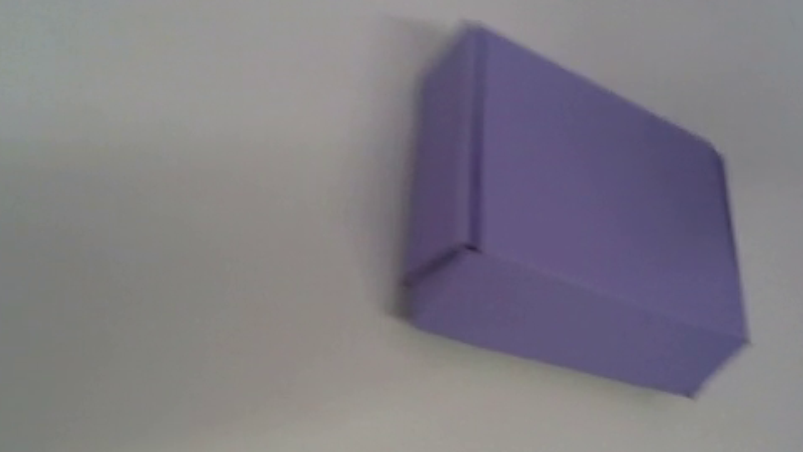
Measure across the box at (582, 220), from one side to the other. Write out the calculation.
True span: about 12.0 cm
Opposite edges: (548, 363), (613, 94)
Apparent span = sqrt((613 - 548)^2 + (363 - 94)^2) = 277 px
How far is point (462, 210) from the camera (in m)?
0.228
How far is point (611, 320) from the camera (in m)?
0.254
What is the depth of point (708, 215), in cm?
29.5
